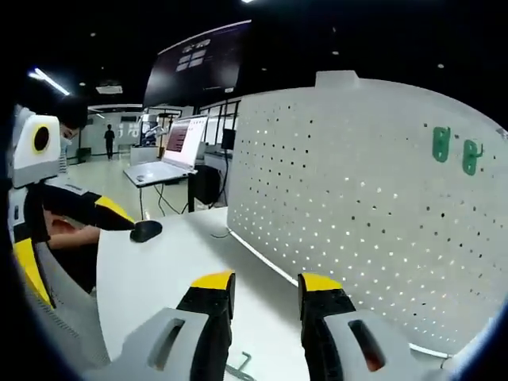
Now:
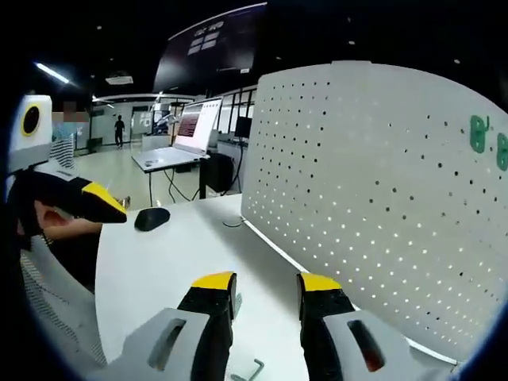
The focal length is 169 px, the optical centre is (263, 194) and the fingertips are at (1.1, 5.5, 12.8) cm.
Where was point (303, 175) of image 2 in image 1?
[287, 192]
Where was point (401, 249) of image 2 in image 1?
[383, 259]
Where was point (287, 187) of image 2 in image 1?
[272, 203]
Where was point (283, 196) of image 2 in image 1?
[268, 210]
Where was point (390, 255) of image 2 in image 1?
[373, 265]
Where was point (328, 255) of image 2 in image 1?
[315, 266]
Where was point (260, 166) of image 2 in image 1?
[245, 182]
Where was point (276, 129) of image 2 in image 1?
[261, 150]
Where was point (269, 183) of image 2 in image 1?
[254, 198]
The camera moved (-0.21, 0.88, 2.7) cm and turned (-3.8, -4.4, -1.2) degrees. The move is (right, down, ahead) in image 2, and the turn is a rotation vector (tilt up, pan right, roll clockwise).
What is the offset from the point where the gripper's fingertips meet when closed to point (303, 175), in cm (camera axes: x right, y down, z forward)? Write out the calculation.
Same point in image 1: (287, 192)
Lens distortion: small
Corrected for the turn = (287, 192) rotated by (3.8, 4.4, 1.2) degrees = (301, 181)
Shift in y = 181 - 175 = 6 px, too small to triangulate
Depth ≈ 27.3 cm
Right of the camera ≈ 6.6 cm
Down from the camera ≈ -3.2 cm
Offset = (right, down, depth) - fingertips = (6.6, -3.2, 27.3) - (1.1, 5.5, 12.8) = (5.5, -8.7, 14.5) cm
Between the fingers? no
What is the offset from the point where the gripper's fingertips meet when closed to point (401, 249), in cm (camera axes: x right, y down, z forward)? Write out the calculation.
Same point in image 1: (383, 259)
Lens distortion: too large to triangulate
Depth ≈ 15.4 cm
Right of the camera ≈ 17.7 cm
Down from the camera ≈ 7.1 cm
Offset = (right, down, depth) - fingertips = (17.7, 7.1, 15.4) - (1.1, 5.5, 12.8) = (16.6, 1.6, 2.6) cm
Between the fingers? no
